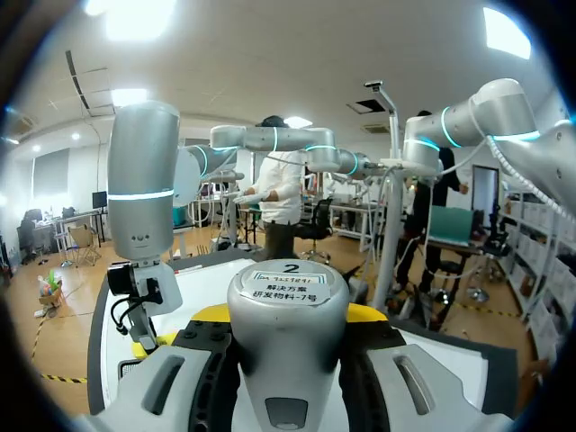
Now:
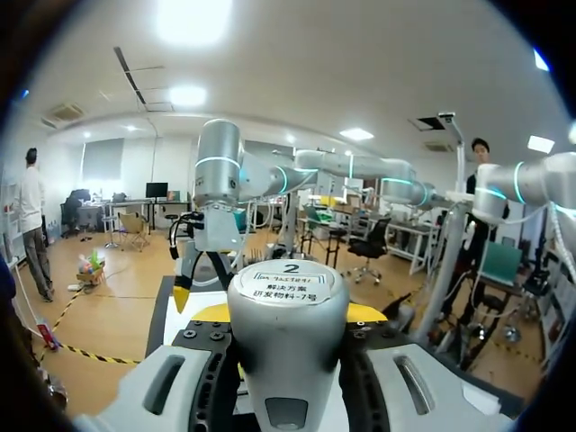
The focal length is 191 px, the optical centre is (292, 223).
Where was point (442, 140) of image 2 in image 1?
[382, 122]
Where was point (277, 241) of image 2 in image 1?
[220, 235]
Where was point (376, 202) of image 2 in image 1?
[319, 188]
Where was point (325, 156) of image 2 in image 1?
[247, 130]
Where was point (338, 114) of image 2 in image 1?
[275, 104]
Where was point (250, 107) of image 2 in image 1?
[188, 103]
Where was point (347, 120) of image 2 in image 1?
[285, 109]
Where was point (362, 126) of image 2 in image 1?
[300, 114]
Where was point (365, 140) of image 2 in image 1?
[304, 128]
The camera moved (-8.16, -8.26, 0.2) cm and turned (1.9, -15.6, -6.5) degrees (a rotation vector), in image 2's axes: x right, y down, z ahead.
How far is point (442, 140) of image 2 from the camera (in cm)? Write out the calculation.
Match in image 1: (382, 122)
Lens distortion: too large to triangulate
Depth by eye ≈ 277.5 cm
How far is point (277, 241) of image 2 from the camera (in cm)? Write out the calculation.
Match in image 1: (220, 235)
Lens distortion: small
With the camera's turn undone = (220, 235) rotated by (-1.9, 15.6, 6.5) degrees = (274, 236)
Shift in y = 236 - 241 = -5 px, too small to triangulate
Depth by eye ≈ 266.7 cm
